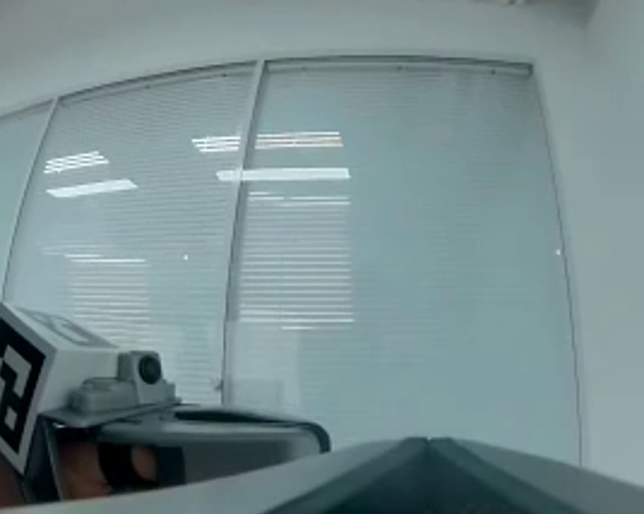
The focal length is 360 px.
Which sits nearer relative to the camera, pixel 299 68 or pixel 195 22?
pixel 299 68

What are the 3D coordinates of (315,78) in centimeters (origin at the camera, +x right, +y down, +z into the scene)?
(-4.8, -69.4, 136.1)

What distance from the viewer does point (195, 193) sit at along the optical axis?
4.288ft

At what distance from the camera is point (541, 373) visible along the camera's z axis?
2.970 feet

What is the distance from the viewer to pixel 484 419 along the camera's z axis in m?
0.91

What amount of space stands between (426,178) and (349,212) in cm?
28.0

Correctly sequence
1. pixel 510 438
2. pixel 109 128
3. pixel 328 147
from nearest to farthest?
pixel 510 438 → pixel 328 147 → pixel 109 128

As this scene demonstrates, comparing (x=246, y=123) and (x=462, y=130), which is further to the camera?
(x=246, y=123)

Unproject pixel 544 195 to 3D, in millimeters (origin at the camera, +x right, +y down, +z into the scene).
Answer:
(734, -215, 1049)

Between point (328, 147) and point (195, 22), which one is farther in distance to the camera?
point (195, 22)

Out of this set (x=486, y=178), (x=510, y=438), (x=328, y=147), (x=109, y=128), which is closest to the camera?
(x=510, y=438)

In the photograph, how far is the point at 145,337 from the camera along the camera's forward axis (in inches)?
47.08

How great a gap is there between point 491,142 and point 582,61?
2.101 feet

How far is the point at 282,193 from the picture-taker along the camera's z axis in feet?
4.06

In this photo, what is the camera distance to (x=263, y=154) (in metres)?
1.30

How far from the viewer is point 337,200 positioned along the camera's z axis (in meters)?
1.19

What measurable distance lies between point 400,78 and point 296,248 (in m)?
0.76

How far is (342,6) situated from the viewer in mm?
1433

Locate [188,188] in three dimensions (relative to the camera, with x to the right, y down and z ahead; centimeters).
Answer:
(-48.2, -24.1, 132.0)

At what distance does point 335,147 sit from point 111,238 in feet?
2.89

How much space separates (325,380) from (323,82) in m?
1.07

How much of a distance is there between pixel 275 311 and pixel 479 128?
937 millimetres

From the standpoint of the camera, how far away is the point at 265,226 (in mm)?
1215
